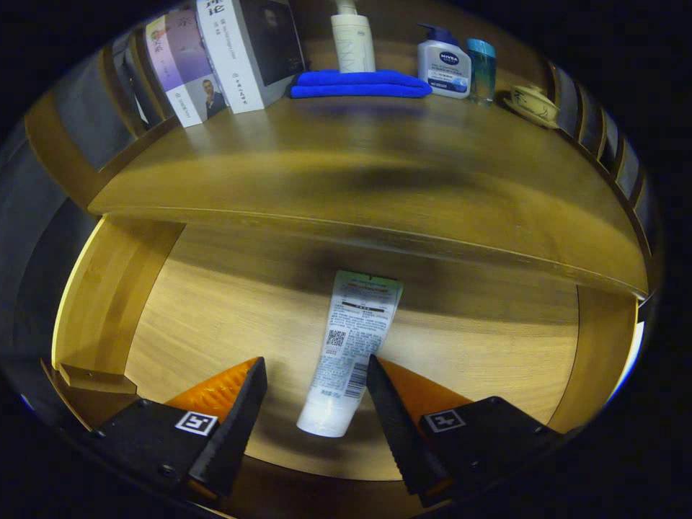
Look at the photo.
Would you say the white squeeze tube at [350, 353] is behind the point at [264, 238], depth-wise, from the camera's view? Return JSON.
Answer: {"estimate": false}
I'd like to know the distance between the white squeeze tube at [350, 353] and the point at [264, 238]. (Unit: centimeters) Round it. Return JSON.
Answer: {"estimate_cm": 15}
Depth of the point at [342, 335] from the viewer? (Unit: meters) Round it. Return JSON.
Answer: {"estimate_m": 0.17}
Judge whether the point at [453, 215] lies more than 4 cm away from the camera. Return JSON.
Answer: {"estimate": true}
